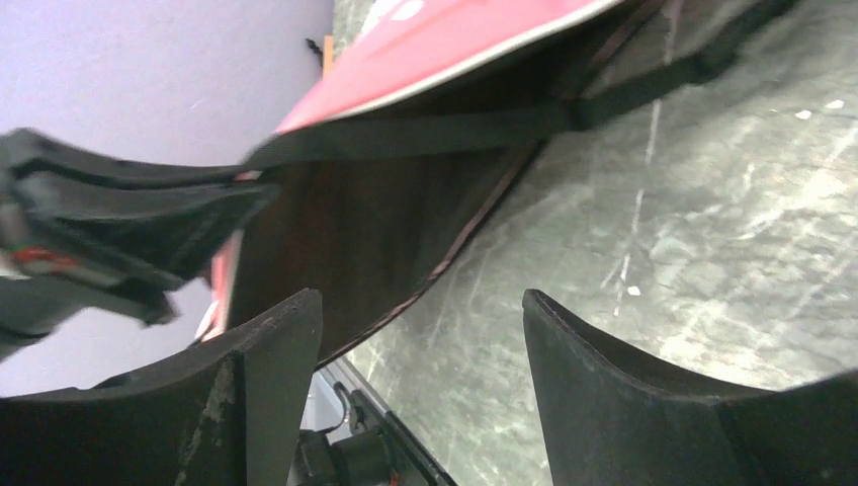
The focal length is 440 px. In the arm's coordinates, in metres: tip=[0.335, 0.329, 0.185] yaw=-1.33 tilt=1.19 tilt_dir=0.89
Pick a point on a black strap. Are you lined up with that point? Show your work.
Black strap: at (349, 139)
Going straight down, the gripper lands at: (685, 268)
Error right in the picture ≈ -0.087 m
Error up in the picture ≈ 0.069 m
Picture right, in the arm's axes = (cos(yaw), sin(yaw)) = (cos(-1.33), sin(-1.33)) = (0.238, -0.971)
Picture up, in the arm's axes = (-sin(yaw), cos(yaw)) = (0.971, 0.238)
Move = error right × picture right + error up × picture up = -0.087 × (0.238, -0.971) + 0.069 × (0.971, 0.238) = (0.046, 0.101) m
Goal = tip + move = (0.335, 0.329) + (0.046, 0.101) = (0.381, 0.430) m
Distance to move = √(0.046² + 0.101²) = 0.111 m
Lined up (within 0.02 m)? 0.111 ≥ 0.02, so no
